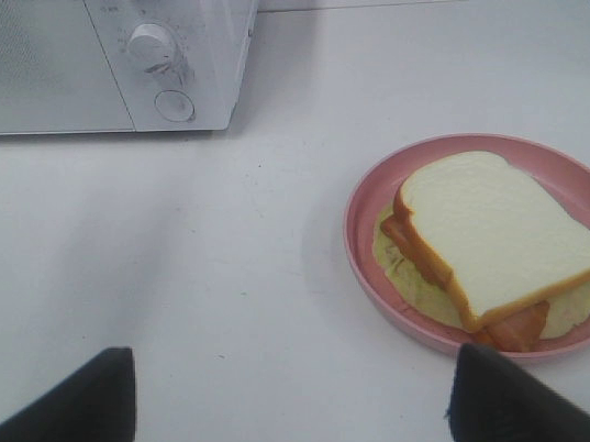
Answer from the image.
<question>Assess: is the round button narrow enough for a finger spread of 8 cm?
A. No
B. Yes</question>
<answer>B</answer>
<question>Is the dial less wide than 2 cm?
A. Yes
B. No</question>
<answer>B</answer>
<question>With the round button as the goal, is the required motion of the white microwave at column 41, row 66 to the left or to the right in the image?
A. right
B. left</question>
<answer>A</answer>
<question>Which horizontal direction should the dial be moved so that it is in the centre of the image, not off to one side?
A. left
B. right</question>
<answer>B</answer>
